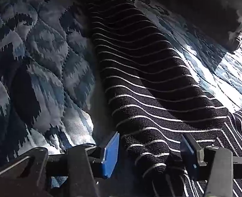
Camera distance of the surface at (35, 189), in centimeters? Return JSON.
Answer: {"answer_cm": 6.4}
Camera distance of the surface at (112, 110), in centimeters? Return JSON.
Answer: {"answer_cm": 18.2}
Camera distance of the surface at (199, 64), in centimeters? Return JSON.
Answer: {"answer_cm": 32.1}
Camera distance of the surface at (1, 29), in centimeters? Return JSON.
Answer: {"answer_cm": 19.9}
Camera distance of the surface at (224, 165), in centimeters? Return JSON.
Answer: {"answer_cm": 7.7}
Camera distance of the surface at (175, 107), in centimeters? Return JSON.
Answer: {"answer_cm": 20.7}
